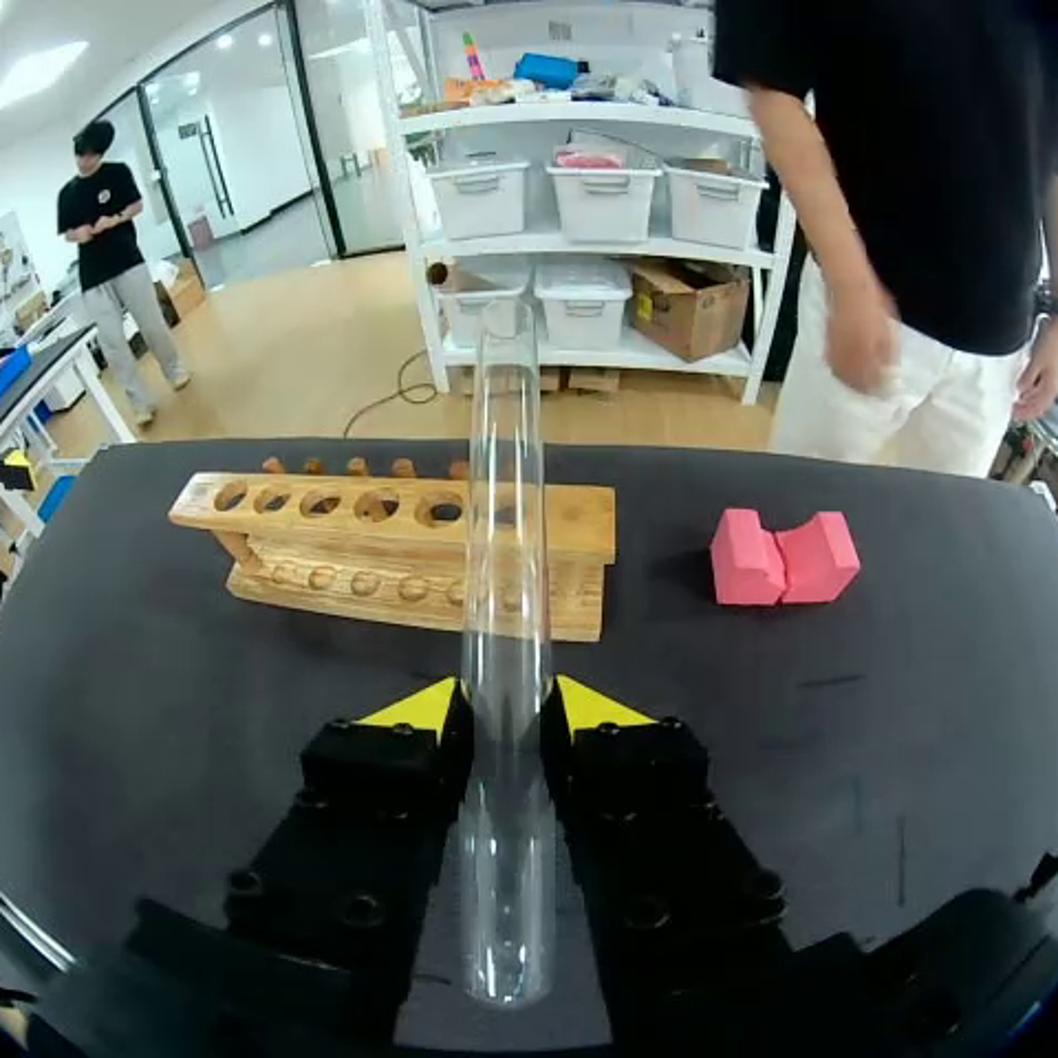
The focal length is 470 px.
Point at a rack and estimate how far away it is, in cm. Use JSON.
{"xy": [541, 236], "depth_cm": 118.0}
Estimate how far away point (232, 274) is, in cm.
316.3
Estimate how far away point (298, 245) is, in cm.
318.9
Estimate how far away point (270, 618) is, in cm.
26.1
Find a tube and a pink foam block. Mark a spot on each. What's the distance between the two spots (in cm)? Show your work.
Tube: at (508, 673), depth ≈ 10.2 cm
Pink foam block: at (748, 563), depth ≈ 22.5 cm
Difference in the image plane ≈ 12.4 cm
Depth difference = 22.5 − 10.2 = 12.3 cm
Distance = √(difference in the image plane² + depth difference²) = √(12.4² + 12.3²) = 17.5 cm
